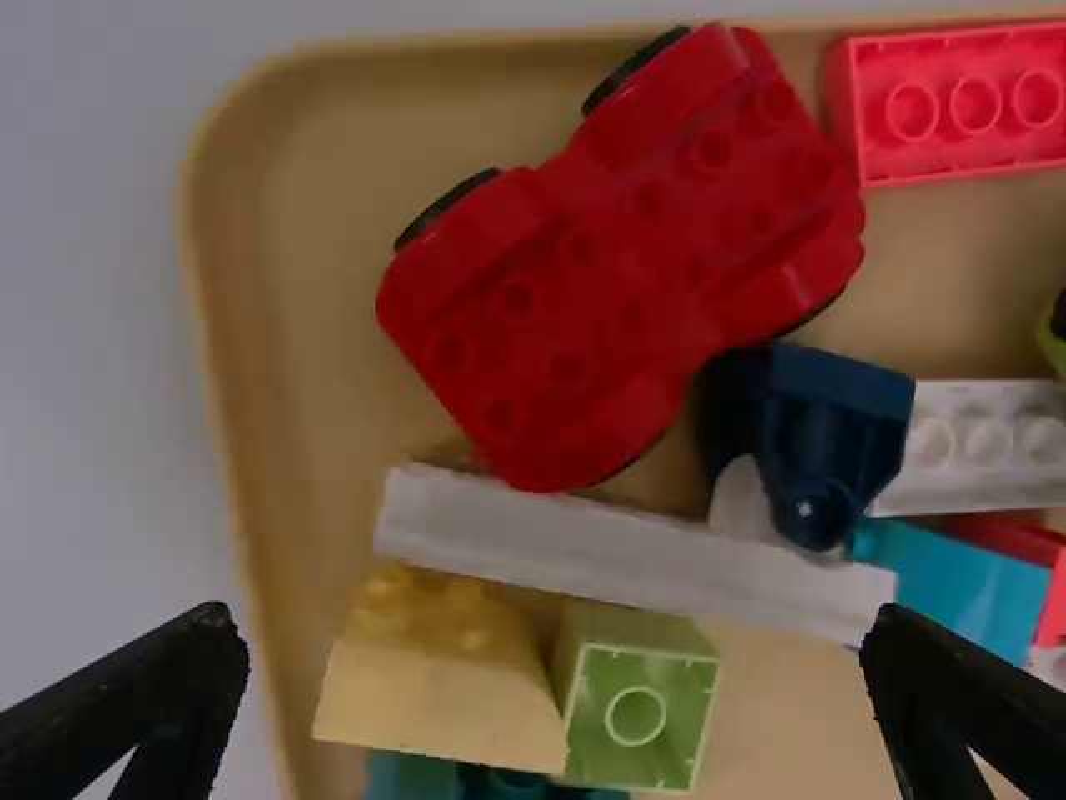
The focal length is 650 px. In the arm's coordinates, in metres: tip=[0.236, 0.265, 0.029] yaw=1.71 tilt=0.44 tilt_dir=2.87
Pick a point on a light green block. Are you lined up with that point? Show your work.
Light green block: pixel (637, 697)
Going straight down, the gripper lands at: (516, 570)
Offset right in the picture ≈ 0.025 m
Offset up in the picture ≈ -0.030 m
Picture right, in the arm's axes = (cos(yaw), sin(yaw)) = (cos(1.71), sin(1.71)) = (-0.139, 0.990)
Picture up, in the arm's axes = (-sin(yaw), cos(yaw)) = (-0.990, -0.139)
Move = offset right × picture right + offset up × picture up = 0.025 × (-0.139, 0.990) + (-0.030) × (-0.990, -0.139) = (0.026, 0.029) m
New position = tip + move = (0.236, 0.265) + (0.026, 0.029) = (0.262, 0.294) m
Distance to move = √(0.026² + 0.029²) = 0.039 m
Lined up (within 0.02 m)? 0.039 ≥ 0.02, so no
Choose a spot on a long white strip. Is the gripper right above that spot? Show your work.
Long white strip: pixel (623, 557)
Going straight down, the gripper lands at: (516, 570)
Offset right in the picture ≈ 0.021 m
Offset up in the picture ≈ 0.002 m
Picture right, in the arm's axes = (cos(yaw), sin(yaw)) = (cos(1.71), sin(1.71)) = (-0.139, 0.990)
Picture up, in the arm's axes = (-sin(yaw), cos(yaw)) = (-0.990, -0.139)
Move = offset right × picture right + offset up × picture up = 0.021 × (-0.139, 0.990) + 0.002 × (-0.990, -0.139) = (-0.005, 0.021) m
New position = tip + move = (0.236, 0.265) + (-0.005, 0.021) = (0.231, 0.286) m
Distance to move = √((-0.005)² + 0.021²) = 0.022 m
Lined up (within 0.02 m)? 0.022 ≥ 0.02, so no
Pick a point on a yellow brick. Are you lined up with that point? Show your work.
Yellow brick: pixel (442, 675)
Going straight down, the gripper lands at: (516, 570)
Offset right in the picture ≈ -0.016 m
Offset up in the picture ≈ -0.017 m
Picture right, in the arm's axes = (cos(yaw), sin(yaw)) = (cos(1.71), sin(1.71)) = (-0.139, 0.990)
Picture up, in the arm's axes = (-sin(yaw), cos(yaw)) = (-0.990, -0.139)
Move = offset right × picture right + offset up × picture up = -0.016 × (-0.139, 0.990) + (-0.017) × (-0.990, -0.139) = (0.019, -0.013) m
New position = tip + move = (0.236, 0.265) + (0.019, -0.013) = (0.255, 0.252) m
Distance to move = √(0.019² + (-0.013)²) = 0.023 m
Lined up (within 0.02 m)? 0.023 ≥ 0.02, so no
